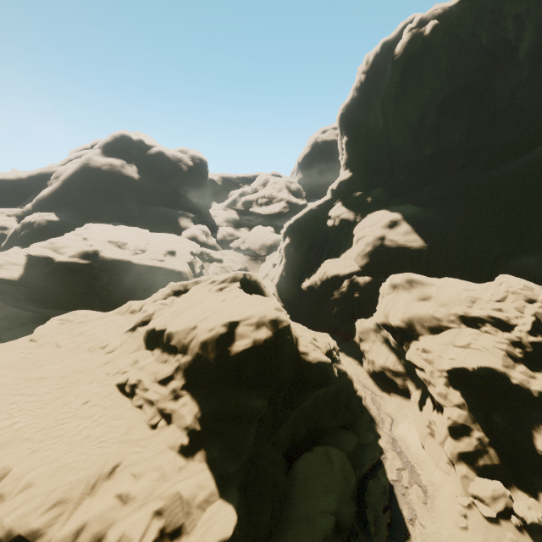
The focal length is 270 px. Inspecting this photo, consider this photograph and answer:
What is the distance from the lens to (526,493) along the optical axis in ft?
46.6

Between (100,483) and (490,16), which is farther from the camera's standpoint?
(490,16)

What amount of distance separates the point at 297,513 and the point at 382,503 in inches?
230

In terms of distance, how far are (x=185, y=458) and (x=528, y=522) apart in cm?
1629

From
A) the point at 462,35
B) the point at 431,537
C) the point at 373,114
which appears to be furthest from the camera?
the point at 373,114

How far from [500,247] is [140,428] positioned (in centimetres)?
3590

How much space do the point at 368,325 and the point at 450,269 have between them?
35.7 feet

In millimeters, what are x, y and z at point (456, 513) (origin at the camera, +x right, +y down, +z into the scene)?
(9576, 12499, 13961)

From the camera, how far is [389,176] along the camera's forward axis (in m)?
40.8

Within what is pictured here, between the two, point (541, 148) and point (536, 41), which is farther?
point (536, 41)

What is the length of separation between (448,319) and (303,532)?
55.3ft

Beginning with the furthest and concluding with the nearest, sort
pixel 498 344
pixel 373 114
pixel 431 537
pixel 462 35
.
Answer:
pixel 373 114 > pixel 462 35 > pixel 498 344 > pixel 431 537

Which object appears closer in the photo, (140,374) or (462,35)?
(140,374)

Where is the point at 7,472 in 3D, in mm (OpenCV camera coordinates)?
(-9491, 7236, 9750)

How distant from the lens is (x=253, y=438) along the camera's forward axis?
11.0 m

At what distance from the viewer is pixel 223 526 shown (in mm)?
8945

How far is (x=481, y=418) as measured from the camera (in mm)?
16266

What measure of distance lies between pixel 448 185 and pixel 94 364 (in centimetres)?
4158

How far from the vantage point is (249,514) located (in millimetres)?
10117

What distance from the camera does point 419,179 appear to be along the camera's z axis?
3891cm

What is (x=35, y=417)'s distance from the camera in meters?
12.2

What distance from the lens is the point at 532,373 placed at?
16781mm

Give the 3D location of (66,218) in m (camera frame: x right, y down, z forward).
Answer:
(-47.95, -12.41, 63.53)
